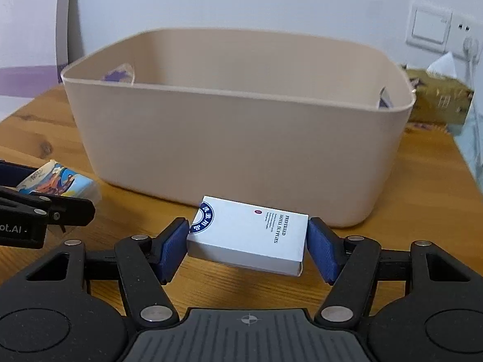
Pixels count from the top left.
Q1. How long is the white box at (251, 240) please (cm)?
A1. 5.2 cm

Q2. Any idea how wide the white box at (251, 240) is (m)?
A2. 0.029 m

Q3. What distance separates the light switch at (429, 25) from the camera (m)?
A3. 0.479 m

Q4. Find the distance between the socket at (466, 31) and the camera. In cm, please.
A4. 45.7 cm

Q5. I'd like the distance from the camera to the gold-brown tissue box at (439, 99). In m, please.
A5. 0.389 m

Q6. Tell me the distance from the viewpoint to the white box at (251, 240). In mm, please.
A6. 129 mm

